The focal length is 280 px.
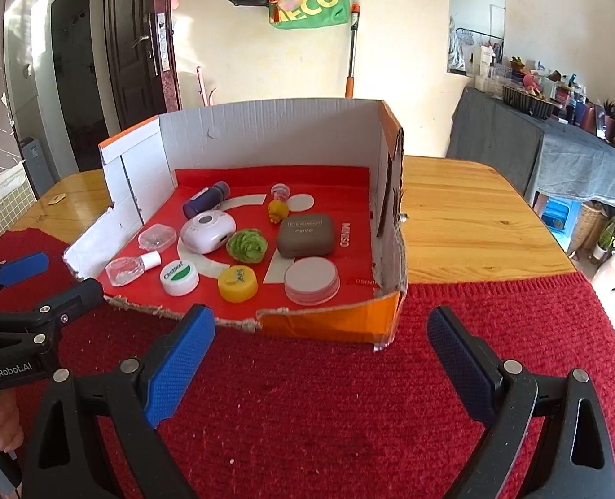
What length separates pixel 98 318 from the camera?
0.189 m

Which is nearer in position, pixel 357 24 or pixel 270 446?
pixel 270 446

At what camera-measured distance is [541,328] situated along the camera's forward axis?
0.150 m

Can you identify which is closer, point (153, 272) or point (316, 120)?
point (153, 272)

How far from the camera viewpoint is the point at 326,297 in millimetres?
177

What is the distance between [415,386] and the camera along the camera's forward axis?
14.2cm

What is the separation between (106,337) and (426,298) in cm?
25.5

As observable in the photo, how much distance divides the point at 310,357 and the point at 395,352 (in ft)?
0.176

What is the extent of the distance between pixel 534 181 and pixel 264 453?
72.1 cm

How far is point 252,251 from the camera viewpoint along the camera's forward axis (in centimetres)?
20.7

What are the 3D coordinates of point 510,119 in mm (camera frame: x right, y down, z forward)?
(515, -322, 503)

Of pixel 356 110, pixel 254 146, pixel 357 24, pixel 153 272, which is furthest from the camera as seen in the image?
pixel 357 24

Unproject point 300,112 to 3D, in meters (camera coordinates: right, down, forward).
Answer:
(-0.008, -0.137, 0.254)

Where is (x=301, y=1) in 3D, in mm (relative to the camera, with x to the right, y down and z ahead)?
(-21, -560, 438)

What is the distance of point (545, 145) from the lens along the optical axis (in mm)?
416

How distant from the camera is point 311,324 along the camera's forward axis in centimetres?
13.2

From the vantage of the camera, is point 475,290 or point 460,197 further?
point 460,197

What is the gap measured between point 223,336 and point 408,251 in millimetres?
164

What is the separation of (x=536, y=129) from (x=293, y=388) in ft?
2.255

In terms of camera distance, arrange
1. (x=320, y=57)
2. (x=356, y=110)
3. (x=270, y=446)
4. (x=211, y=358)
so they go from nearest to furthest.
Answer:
(x=270, y=446)
(x=211, y=358)
(x=356, y=110)
(x=320, y=57)

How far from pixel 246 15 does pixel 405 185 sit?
0.673 metres

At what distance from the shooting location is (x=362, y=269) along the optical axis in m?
0.201

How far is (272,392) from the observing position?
14.8 cm
